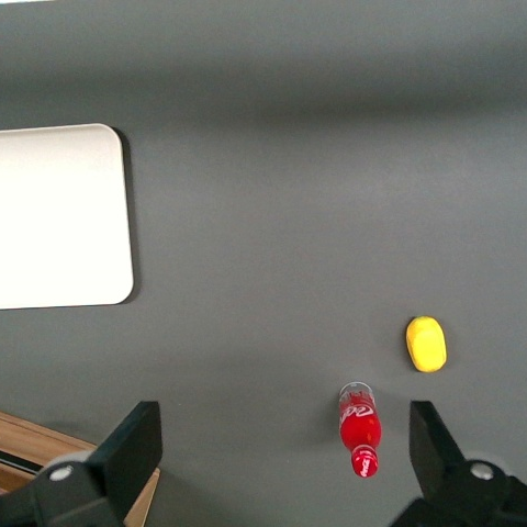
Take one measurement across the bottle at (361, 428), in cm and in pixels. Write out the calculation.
True size ~ 5.2 cm
Edge pixels: (339, 430), (381, 428)
Size in pixels = sqrt((381 - 339)**2 + (430 - 428)**2) = 42 px
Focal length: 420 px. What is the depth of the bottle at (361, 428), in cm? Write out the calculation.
Depth = focal length * true size / size in pixels = 420 * 5.2 / 42 = 52.0 cm
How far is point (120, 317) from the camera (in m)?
0.645
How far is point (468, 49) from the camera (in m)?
0.591
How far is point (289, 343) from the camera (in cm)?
63.7
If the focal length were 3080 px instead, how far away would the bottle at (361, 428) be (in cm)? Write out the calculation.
Depth = focal length * true size / size in pixels = 3080 * 5.2 / 42 = 381.3 cm
